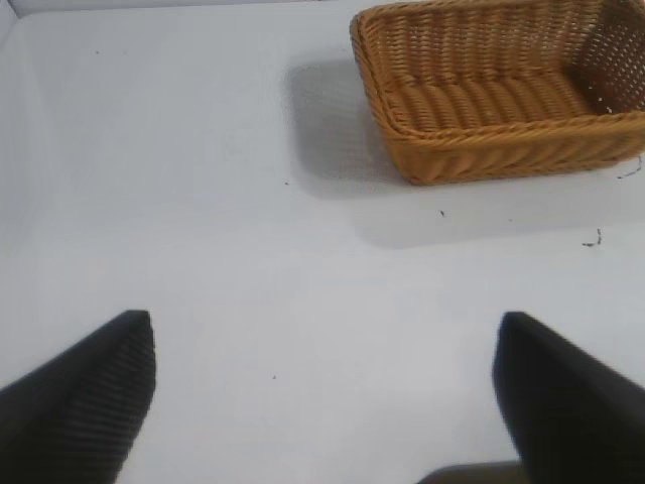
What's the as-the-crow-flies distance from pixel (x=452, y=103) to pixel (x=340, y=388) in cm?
28.8 cm
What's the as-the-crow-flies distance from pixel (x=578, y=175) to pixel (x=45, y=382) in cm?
44.7 cm
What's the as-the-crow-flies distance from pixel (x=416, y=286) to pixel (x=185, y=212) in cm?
19.3 cm
